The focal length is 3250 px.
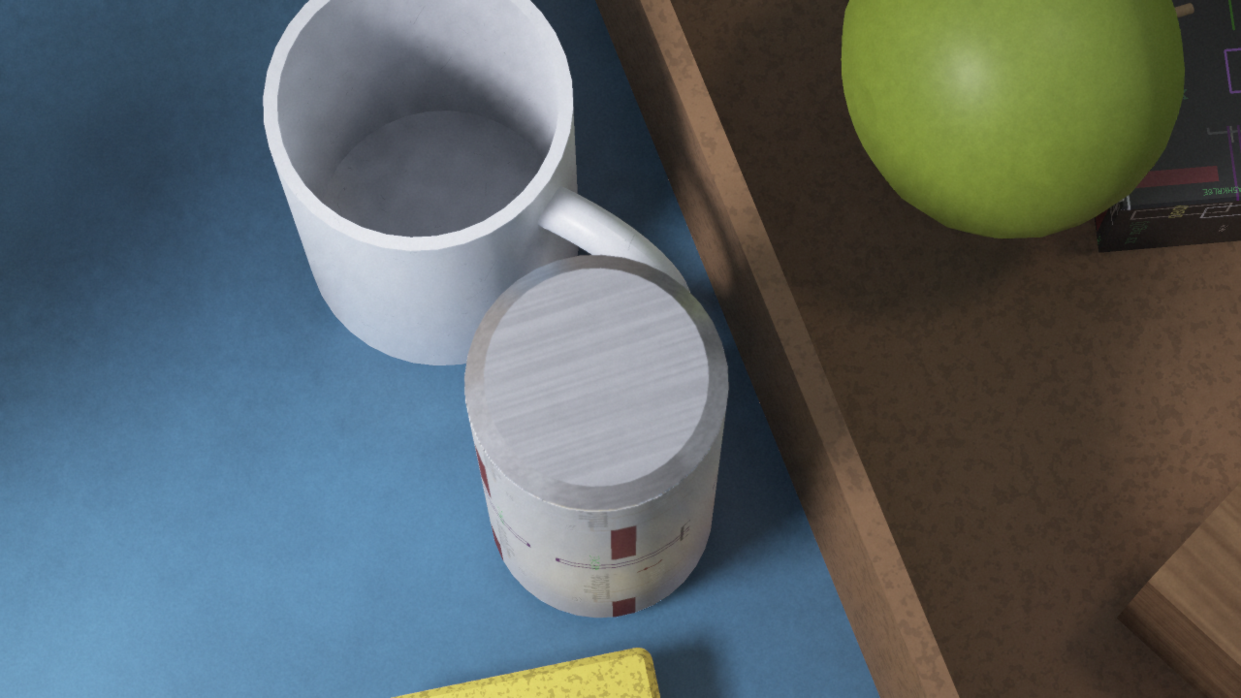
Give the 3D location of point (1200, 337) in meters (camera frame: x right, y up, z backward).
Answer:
(0.140, 0.003, -0.787)

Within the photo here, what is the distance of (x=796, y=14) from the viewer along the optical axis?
80.8 centimetres

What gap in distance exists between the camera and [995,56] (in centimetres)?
69.7

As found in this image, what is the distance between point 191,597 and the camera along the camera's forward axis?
2.540ft

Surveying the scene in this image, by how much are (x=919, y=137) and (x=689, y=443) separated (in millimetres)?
105

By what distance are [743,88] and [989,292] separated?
79mm

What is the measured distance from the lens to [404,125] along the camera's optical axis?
2.623 feet

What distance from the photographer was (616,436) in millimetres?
646

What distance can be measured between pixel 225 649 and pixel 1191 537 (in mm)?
228

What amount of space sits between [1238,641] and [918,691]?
0.246 feet

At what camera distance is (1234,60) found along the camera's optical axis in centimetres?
76.5

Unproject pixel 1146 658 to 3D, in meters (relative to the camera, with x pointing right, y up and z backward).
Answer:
(0.124, -0.073, -0.767)

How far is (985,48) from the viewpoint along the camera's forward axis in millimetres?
698

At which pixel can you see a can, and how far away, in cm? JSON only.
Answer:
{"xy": [598, 431], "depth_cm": 64.7}

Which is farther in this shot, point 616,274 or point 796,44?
point 796,44

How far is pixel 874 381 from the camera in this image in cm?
78.4

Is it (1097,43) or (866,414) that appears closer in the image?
(1097,43)

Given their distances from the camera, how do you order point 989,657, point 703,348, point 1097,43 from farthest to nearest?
point 989,657 → point 1097,43 → point 703,348
